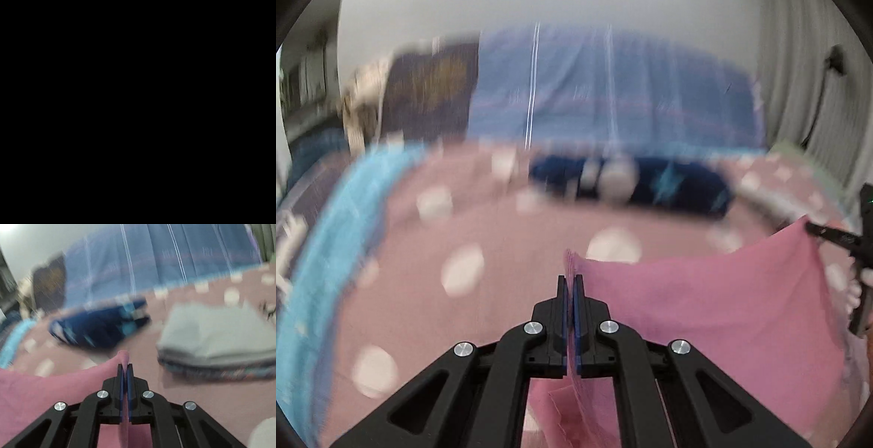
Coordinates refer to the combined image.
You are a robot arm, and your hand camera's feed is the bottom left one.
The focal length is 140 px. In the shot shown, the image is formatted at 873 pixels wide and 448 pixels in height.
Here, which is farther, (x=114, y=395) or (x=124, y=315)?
(x=124, y=315)

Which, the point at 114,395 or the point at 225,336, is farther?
the point at 225,336

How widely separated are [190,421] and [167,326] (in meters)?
0.193

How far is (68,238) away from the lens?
2.766 feet

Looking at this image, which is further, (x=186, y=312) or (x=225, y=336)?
(x=186, y=312)

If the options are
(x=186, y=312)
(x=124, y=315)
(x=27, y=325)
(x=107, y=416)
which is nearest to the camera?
(x=107, y=416)

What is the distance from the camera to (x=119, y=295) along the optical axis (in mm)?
795

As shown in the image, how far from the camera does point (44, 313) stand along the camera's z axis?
3.281 ft

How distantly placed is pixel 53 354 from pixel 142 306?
0.322m

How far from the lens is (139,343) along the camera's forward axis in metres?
0.310

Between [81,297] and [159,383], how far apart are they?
0.855 metres

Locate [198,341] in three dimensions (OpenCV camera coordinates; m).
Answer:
(0.093, 0.009, 0.196)

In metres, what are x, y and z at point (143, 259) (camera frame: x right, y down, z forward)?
(0.040, -0.456, 0.725)

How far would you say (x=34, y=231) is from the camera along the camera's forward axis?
771 mm

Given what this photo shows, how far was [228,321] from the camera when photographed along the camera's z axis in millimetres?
218

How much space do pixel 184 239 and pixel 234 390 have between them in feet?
2.725

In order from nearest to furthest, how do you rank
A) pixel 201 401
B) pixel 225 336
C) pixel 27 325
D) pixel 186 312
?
1. pixel 201 401
2. pixel 225 336
3. pixel 186 312
4. pixel 27 325

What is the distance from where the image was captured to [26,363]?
15.79 inches

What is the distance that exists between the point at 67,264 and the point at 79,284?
0.823 ft

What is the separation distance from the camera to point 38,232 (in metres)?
0.785

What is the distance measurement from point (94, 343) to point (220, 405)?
0.257 m

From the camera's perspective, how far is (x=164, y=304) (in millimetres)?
541

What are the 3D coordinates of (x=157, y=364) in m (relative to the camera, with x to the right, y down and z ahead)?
(0.035, 0.050, 0.244)
